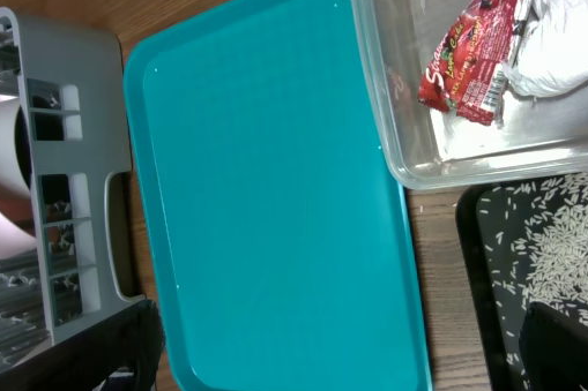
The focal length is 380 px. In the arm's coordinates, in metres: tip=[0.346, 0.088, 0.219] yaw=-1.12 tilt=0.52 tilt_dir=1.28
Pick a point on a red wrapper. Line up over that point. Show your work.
Red wrapper: at (462, 83)
Going straight down, the gripper lands at: (450, 205)
Error right in the image ≈ 0.009 m
Error up in the image ≈ 0.092 m
Image right, in the arm's axes = (cos(yaw), sin(yaw)) = (cos(-1.12), sin(-1.12)) = (0.436, -0.900)
Image up, in the arm's axes = (-sin(yaw), cos(yaw)) = (0.900, 0.436)
Move = error right · image right + error up · image up = 0.009 · (0.436, -0.900) + 0.092 · (0.900, 0.436) = (0.087, 0.032) m
Target = tip + move = (0.346, 0.088) + (0.087, 0.032) = (0.433, 0.120) m
Distance to move = √(0.087² + 0.032²) = 0.093 m
Already lined up (within 0.02 m)? 0.093 ≥ 0.02, so no
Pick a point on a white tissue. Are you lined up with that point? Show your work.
White tissue: at (578, 31)
Going straight down, the gripper lands at: (450, 205)
Error right in the image ≈ 0.076 m
Error up in the image ≈ 0.114 m
Image right, in the arm's axes = (cos(yaw), sin(yaw)) = (cos(-1.12), sin(-1.12)) = (0.436, -0.900)
Image up, in the arm's axes = (-sin(yaw), cos(yaw)) = (0.900, 0.436)
Move = error right · image right + error up · image up = 0.076 · (0.436, -0.900) + 0.114 · (0.900, 0.436) = (0.136, -0.019) m
Target = tip + move = (0.346, 0.088) + (0.136, -0.019) = (0.482, 0.069) m
Distance to move = √(0.136² + (-0.019)²) = 0.137 m
Lined up (within 0.02 m)? 0.137 ≥ 0.02, so no
